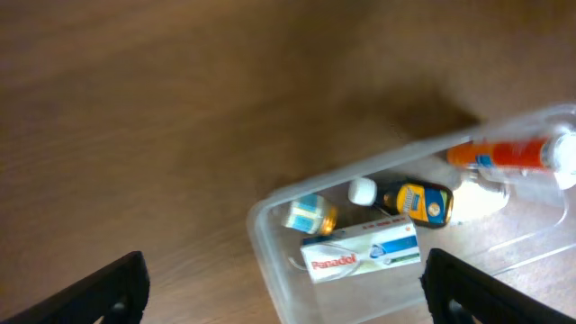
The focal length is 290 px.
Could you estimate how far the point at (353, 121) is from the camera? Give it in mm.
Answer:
351 mm
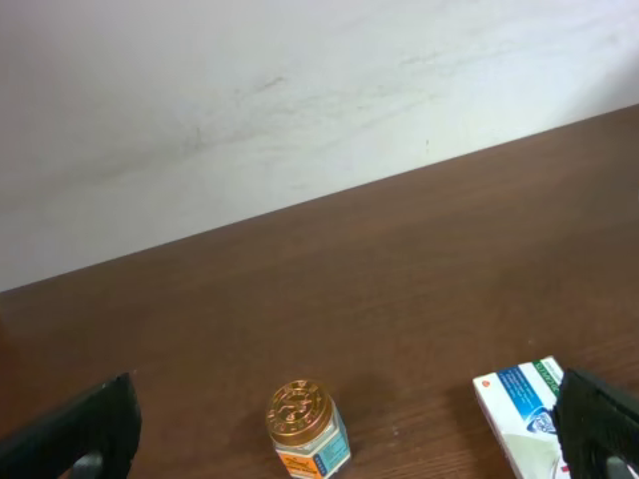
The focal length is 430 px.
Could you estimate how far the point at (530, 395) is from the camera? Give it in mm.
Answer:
232 mm
